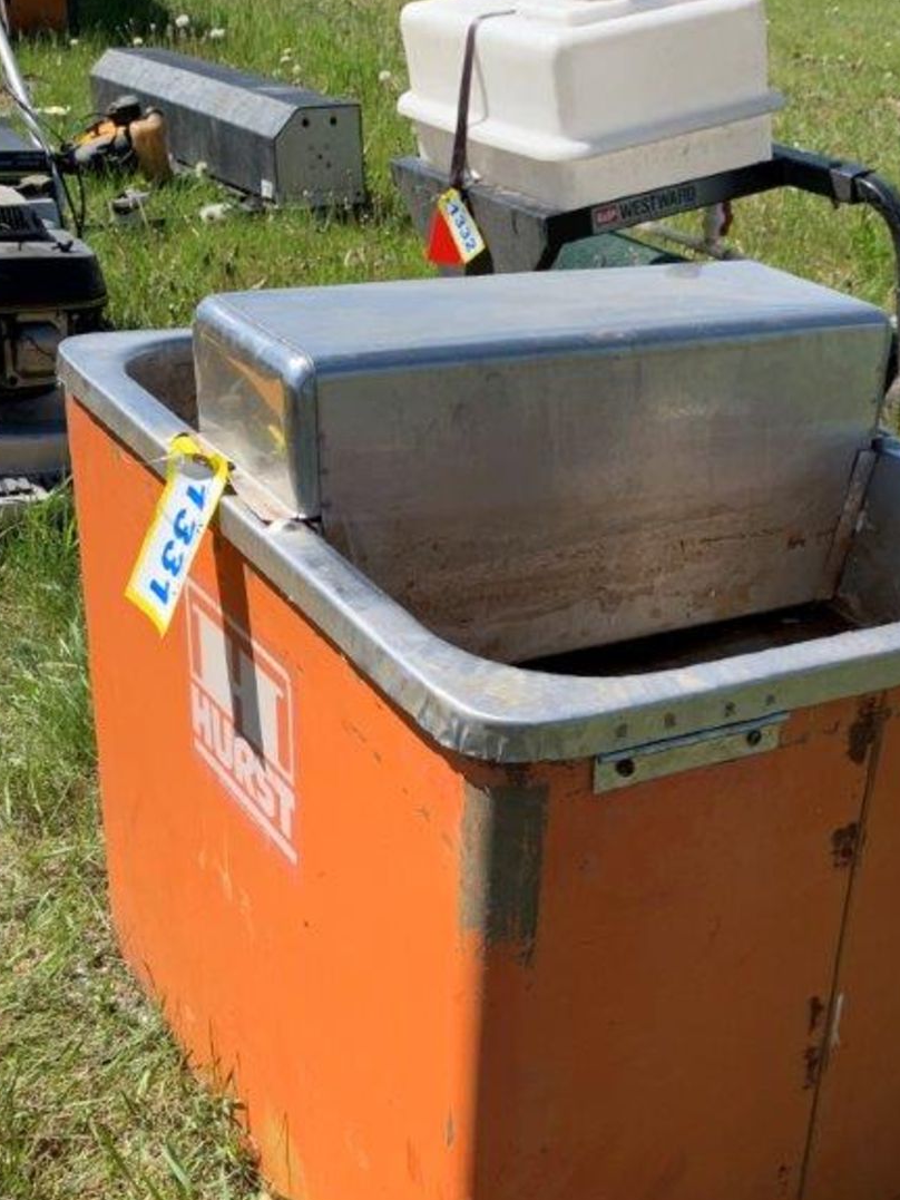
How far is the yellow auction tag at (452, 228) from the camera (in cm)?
361.7
